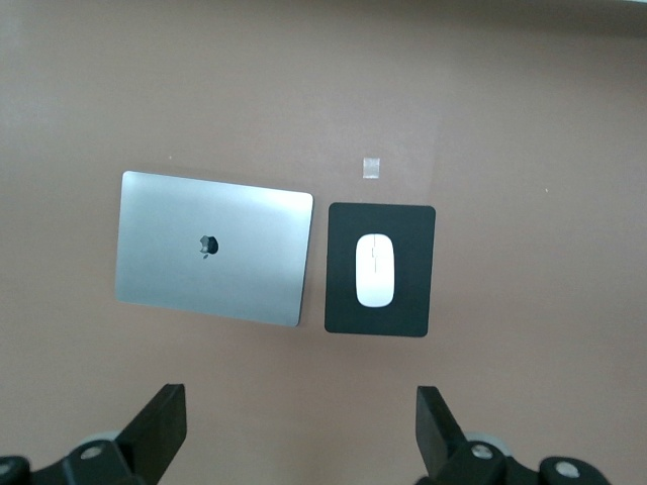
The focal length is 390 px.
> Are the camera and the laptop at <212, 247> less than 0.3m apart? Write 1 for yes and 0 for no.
0
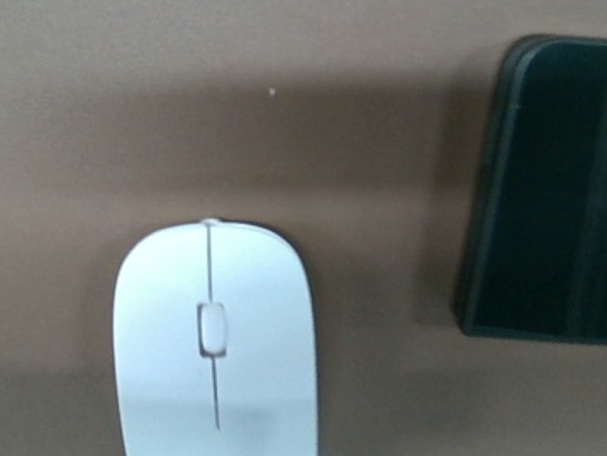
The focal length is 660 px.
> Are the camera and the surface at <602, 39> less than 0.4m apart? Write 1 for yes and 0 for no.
1
